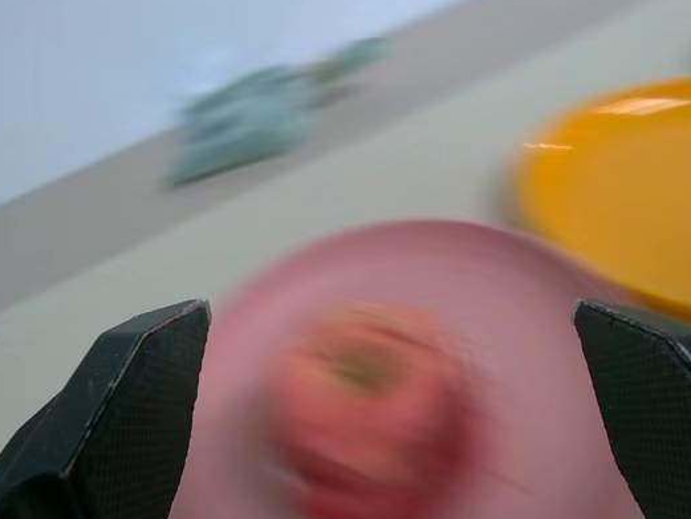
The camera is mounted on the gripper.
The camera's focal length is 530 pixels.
How much greater is the camera distance to the surface at x=354, y=410 than to the surface at x=162, y=348?
I'd say 8.4 centimeters.
Which of the surface at x=102, y=479 and the surface at x=269, y=327 is the camera farther from?
The more distant is the surface at x=269, y=327.
Say whether the surface at x=169, y=422 is located less than 20 centimeters from the camera that shot this.
Yes.
What's the camera's distance to the surface at x=250, y=138?
I'd say 43.8 centimeters.
How far from the camera would you say the surface at x=101, y=422 is?
About 6.1 centimeters from the camera.
How far is the surface at x=354, y=410 located from the surface at x=101, y=422?
I'd say 11.0 centimeters.
Give me the direct distance from the surface at x=102, y=479 to the surface at x=250, y=138.
It's about 40.2 centimeters.
